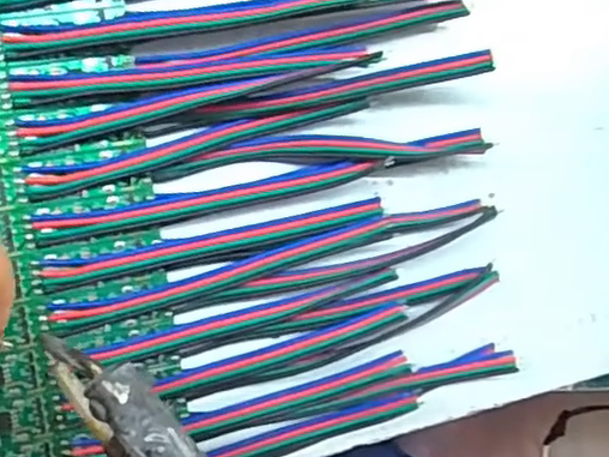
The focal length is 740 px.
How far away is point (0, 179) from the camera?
7.06 inches

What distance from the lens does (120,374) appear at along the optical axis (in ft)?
0.519

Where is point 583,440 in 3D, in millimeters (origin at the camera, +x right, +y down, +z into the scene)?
(202, 158, 594)

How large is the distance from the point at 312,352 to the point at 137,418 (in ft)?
0.221

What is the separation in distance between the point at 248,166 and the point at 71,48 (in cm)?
5.7

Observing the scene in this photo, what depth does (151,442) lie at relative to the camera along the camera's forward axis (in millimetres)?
154

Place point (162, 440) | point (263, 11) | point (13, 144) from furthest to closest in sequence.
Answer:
point (263, 11) > point (13, 144) > point (162, 440)

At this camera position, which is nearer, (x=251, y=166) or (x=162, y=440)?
(x=162, y=440)

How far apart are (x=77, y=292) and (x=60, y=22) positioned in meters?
0.070

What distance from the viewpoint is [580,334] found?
24.7 centimetres

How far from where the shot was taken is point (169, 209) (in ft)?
0.644

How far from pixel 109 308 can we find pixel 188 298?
22 millimetres

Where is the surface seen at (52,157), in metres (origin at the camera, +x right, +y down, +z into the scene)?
(-0.065, -0.018, 0.184)

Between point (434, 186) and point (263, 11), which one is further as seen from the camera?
point (434, 186)

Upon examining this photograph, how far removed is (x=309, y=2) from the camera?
20.2cm

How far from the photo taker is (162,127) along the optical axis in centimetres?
19.5

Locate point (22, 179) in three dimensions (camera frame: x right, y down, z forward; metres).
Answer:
(-0.073, -0.013, 0.181)

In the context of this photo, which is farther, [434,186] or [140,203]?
[434,186]

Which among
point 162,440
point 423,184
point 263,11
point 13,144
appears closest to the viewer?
point 162,440

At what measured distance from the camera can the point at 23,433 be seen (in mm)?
183

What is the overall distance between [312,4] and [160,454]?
123 mm

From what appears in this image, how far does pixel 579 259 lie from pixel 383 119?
8.0 centimetres

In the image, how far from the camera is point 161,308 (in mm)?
196
